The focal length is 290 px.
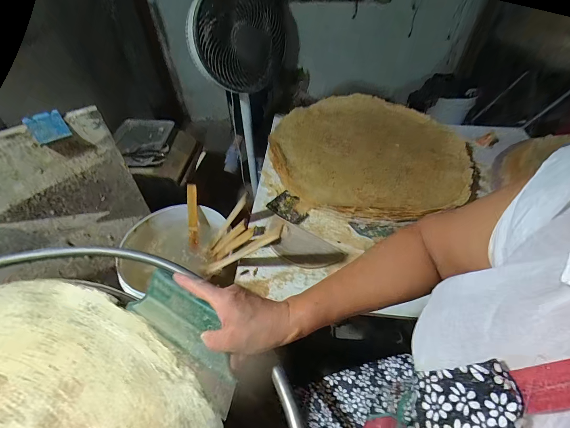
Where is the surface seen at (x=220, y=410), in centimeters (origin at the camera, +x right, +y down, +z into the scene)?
(-7.9, 24.0, 35.4)

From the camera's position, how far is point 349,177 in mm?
910

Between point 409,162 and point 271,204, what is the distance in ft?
1.46

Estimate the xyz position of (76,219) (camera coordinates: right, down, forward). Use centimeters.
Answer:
(-54.8, 1.4, 76.1)

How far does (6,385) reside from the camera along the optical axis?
1.207ft

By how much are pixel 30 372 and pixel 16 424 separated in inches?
2.31

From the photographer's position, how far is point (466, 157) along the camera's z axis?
915mm

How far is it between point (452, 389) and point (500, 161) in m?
0.92

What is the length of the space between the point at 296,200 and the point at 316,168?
0.476 feet

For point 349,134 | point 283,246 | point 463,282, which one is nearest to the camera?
point 463,282

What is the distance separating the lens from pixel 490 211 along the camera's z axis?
307 millimetres

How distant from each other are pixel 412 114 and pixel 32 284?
1.17 metres

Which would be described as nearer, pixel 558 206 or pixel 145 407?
pixel 558 206

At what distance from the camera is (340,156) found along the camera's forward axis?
94.4 centimetres

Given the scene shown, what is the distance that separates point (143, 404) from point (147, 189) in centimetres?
91.0

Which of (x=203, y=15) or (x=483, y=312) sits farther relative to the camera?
(x=203, y=15)

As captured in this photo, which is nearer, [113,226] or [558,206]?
[558,206]

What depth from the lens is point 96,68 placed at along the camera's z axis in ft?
4.61

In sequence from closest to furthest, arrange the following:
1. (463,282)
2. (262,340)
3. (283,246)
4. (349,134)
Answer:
(463,282) → (262,340) → (283,246) → (349,134)

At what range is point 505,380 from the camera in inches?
7.21

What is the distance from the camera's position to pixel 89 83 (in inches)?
55.77

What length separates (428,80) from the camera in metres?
1.87

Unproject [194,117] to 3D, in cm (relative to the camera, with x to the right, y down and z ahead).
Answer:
(-75.2, -80.6, 240.8)
